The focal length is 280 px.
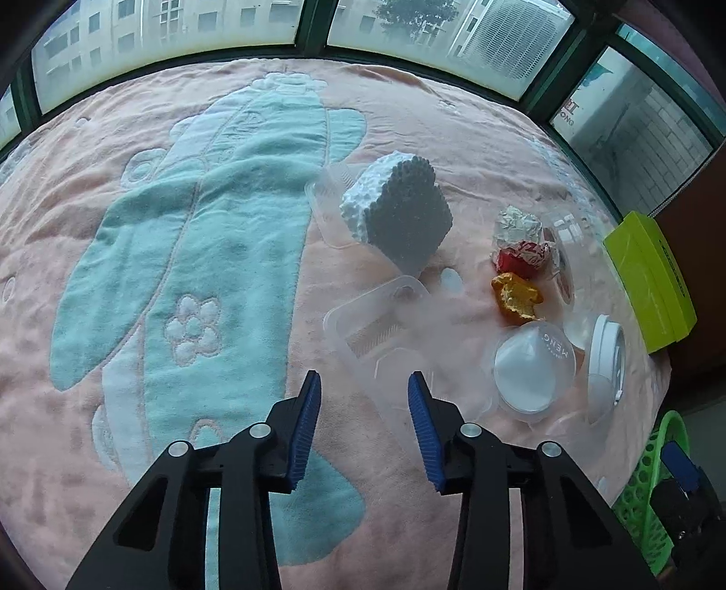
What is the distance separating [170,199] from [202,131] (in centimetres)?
10.3

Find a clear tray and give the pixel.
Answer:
[327,204]

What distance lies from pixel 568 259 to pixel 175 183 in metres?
0.29

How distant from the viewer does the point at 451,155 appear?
27.0cm

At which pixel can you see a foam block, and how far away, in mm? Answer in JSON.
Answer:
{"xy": [399, 213], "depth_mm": 142}

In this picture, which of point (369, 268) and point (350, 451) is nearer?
point (350, 451)

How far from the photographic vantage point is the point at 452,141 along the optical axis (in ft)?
0.95

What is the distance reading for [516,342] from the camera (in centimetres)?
16.8

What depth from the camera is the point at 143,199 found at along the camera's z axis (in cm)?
14.8

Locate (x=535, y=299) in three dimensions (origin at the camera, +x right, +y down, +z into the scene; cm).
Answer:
(12.8, -0.7, 17.9)

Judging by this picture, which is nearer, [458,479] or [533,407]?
[458,479]

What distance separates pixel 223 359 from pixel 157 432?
5.6 centimetres

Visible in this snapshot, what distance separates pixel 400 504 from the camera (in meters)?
0.12

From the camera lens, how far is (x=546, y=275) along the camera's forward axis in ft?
0.61

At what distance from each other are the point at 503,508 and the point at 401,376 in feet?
0.35

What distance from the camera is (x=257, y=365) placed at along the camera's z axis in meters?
0.13

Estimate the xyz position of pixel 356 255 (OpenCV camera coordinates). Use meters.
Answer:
(-0.004, -0.034, 0.176)

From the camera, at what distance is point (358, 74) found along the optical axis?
32.7cm

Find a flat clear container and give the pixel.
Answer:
[386,327]
